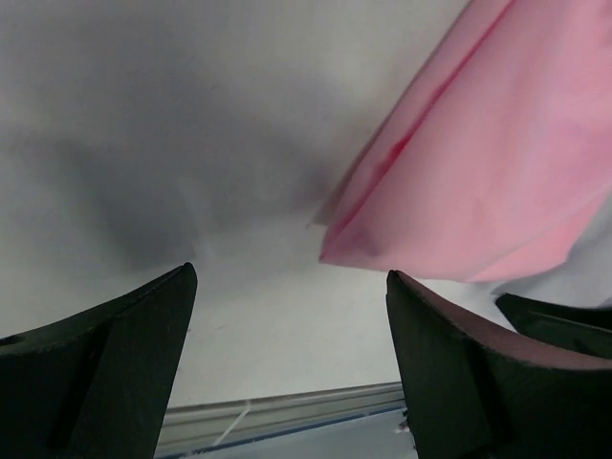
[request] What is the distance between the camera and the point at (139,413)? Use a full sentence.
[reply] The point at (139,413) is at a depth of 10.1 cm.
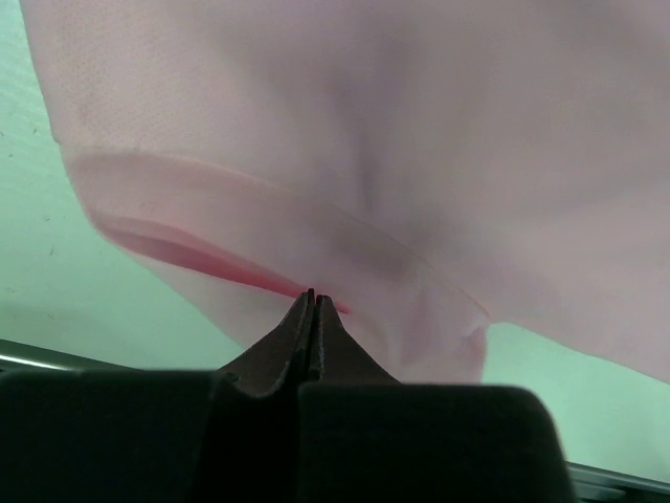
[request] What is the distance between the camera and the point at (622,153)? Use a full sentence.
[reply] The point at (622,153) is at a depth of 15.2 cm.
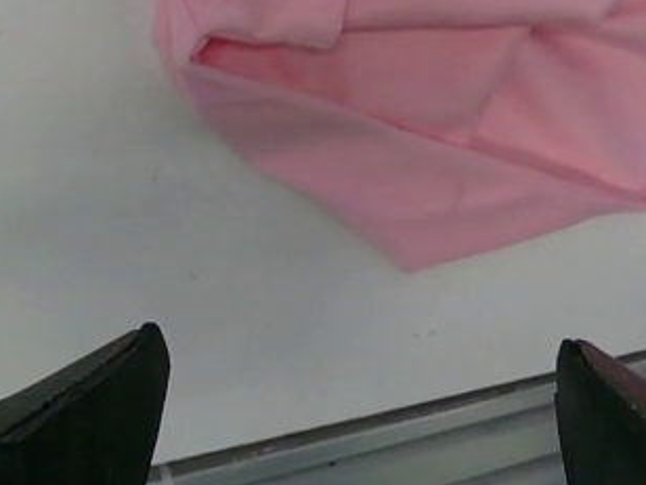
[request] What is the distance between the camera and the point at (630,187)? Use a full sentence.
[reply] The point at (630,187) is at a depth of 37.7 cm.
